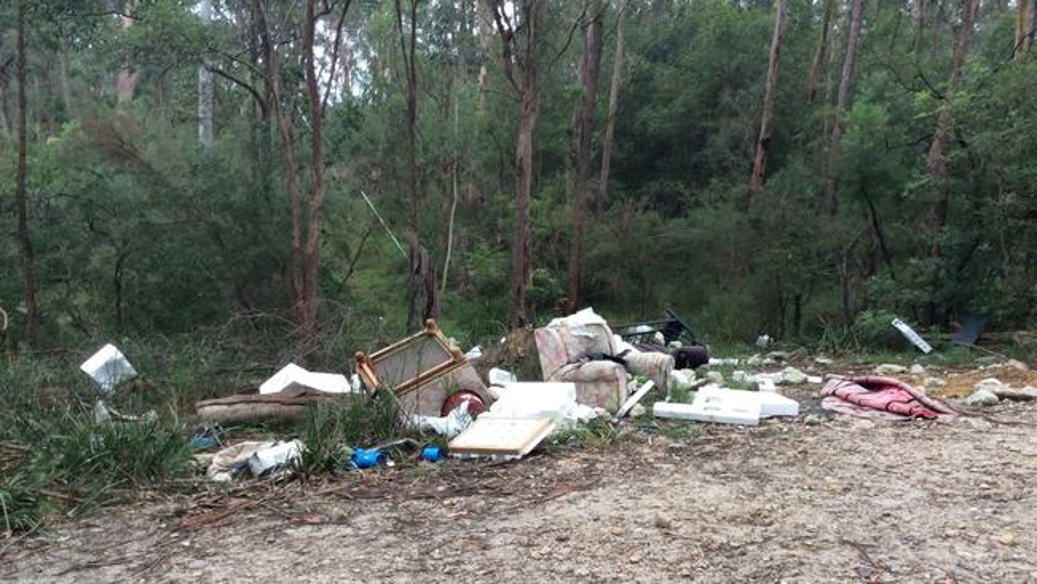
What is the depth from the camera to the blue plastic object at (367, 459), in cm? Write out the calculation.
Edges: (350, 457), (384, 457)
Real size parallel to the image plane ≈ 23.3 cm
Size in pixels = 384 - 350 = 34 px
Focal length ≈ 870 px
Depth = focal length * real size / size in pixels = 870 * 23.3 / 34 = 596.2 cm
